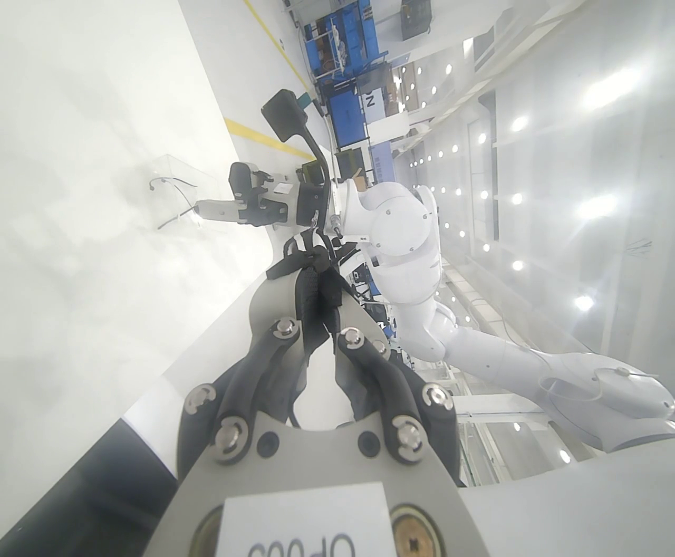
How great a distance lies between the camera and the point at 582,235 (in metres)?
3.88

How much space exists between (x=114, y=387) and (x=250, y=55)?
318.7cm

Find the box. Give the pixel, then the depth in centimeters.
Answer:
[176,174], 36.0 centimeters

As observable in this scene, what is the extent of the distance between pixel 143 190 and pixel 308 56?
6133mm

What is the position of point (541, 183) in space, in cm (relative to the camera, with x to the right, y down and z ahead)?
(401.6, -172.4, 434.7)

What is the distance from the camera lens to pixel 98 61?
0.902 ft

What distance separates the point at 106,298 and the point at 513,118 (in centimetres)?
672.0

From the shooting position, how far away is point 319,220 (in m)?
0.30

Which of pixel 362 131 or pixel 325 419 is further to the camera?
pixel 362 131

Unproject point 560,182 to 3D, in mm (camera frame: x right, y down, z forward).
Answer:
(4076, -1618, 4056)

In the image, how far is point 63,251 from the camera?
8.51 inches

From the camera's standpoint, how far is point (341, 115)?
17.001 ft

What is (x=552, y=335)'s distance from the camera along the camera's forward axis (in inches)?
178.69

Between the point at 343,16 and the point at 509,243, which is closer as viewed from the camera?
the point at 343,16

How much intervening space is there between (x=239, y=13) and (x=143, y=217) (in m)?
3.21

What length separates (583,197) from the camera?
3797 mm

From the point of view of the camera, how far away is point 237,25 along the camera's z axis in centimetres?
218.5

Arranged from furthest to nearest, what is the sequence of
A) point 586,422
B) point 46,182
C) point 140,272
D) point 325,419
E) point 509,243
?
point 509,243 → point 325,419 → point 586,422 → point 140,272 → point 46,182
